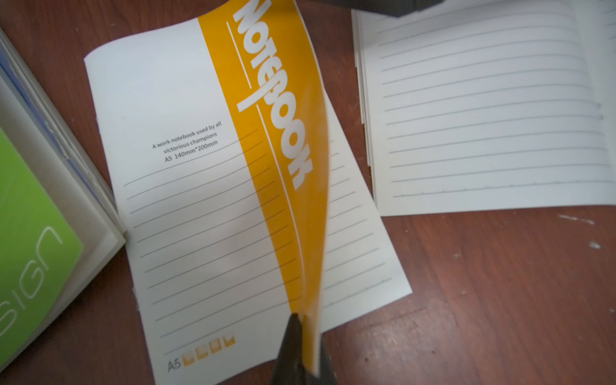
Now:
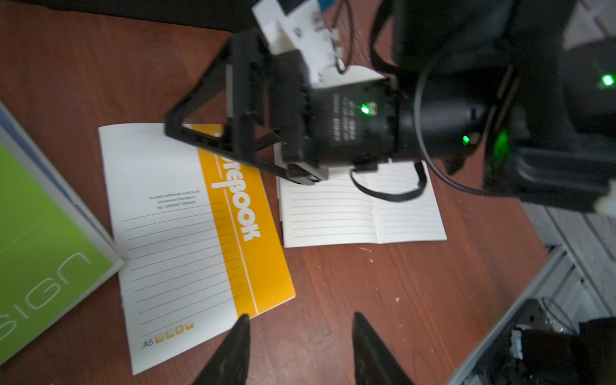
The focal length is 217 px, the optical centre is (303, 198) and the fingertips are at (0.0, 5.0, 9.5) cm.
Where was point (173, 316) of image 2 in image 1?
[204, 326]
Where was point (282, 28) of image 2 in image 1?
out of view
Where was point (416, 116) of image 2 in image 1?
out of view
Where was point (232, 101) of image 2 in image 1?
out of view
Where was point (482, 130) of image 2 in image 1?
out of view
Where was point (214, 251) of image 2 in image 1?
[252, 218]
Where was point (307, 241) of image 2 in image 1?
[425, 204]
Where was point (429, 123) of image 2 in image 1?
out of view
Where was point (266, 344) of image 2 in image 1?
out of view
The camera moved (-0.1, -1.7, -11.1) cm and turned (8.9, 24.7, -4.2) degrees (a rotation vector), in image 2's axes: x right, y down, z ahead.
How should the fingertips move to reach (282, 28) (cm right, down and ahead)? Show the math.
Same point in image 1: out of view, so can't triangulate
Depth by eye: about 13.4 cm
Right of the camera: about -1.3 cm
Down from the camera: about -9.9 cm
Offset = (right, down, depth) - fingertips = (-1.3, -9.9, 13.4) - (0.0, 5.0, 9.5) = (-1.3, -14.9, 3.9) cm
Between the fingers? no
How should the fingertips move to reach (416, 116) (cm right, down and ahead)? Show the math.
Same point in image 1: out of view, so can't triangulate
Depth by eye: about 13.2 cm
Right of the camera: about 6.9 cm
Down from the camera: about -4.7 cm
Offset = (right, down, depth) - fingertips = (6.9, -4.7, 13.2) - (0.0, 5.0, 9.5) = (6.9, -9.7, 3.7) cm
Between the fingers? no
